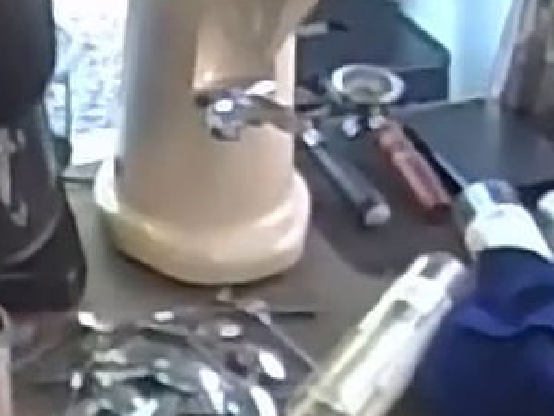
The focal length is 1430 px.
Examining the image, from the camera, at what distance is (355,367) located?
1194 mm

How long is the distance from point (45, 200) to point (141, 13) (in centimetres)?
19.1

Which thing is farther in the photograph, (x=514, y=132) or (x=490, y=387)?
(x=514, y=132)

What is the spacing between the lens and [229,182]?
1323mm

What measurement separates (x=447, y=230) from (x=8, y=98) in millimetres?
499

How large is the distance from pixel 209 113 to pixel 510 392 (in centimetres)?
34.2

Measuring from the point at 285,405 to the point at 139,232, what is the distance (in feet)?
0.972

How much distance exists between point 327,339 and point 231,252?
0.438ft

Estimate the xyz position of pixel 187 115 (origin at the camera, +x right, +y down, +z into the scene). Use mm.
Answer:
(-81, -84, 1296)

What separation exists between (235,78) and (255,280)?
0.667 feet

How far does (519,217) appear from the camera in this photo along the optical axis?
1.400 metres

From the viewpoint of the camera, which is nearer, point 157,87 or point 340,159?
point 157,87

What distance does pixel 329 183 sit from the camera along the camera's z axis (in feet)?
4.823

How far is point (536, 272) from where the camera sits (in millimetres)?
1270

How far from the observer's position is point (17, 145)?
120.3 cm

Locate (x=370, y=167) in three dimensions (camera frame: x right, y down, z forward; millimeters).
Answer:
(98, -43, 1526)

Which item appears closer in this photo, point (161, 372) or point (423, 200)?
point (161, 372)

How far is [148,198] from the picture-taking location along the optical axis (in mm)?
1343

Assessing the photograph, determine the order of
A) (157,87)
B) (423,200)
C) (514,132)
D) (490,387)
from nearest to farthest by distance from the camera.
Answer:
(490,387) → (157,87) → (423,200) → (514,132)

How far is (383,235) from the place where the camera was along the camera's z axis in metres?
1.461

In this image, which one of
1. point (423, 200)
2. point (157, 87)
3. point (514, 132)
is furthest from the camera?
point (514, 132)

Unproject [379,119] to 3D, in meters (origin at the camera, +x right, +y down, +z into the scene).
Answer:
(0.111, -0.096, 1.573)

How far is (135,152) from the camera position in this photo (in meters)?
1.328
